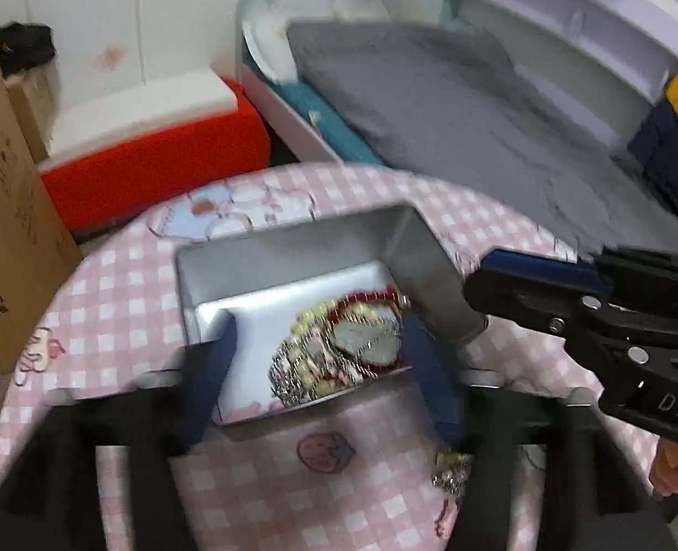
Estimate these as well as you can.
> Say how far the spot at 143,2 is from the spot at 256,453.
a: 125.4 centimetres
b: 67.6 centimetres
a: 125.4 centimetres
> Distance, the spot at 523,9 to the spot at 249,242?
a: 255.3 centimetres
b: 170.7 centimetres
b: 170.7 centimetres
> Can you see whether the spot at 334,395 or the spot at 350,473 is farther from the camera?
a: the spot at 334,395
b: the spot at 350,473
b: the spot at 350,473
> Work out which of the spot at 417,26 and the spot at 256,453 is closer to the camera.
a: the spot at 256,453
b: the spot at 417,26
a: the spot at 256,453
> Give an estimate of the distance between the spot at 417,26 and the spot at 334,395.
a: 278.9 centimetres
b: 69.4 centimetres
c: 139.1 centimetres
d: 559.1 centimetres
c: 139.1 centimetres
> Okay, the spot at 143,2 versus the spot at 523,9: which one's closer to the camera?
a: the spot at 523,9
b: the spot at 143,2
b: the spot at 143,2
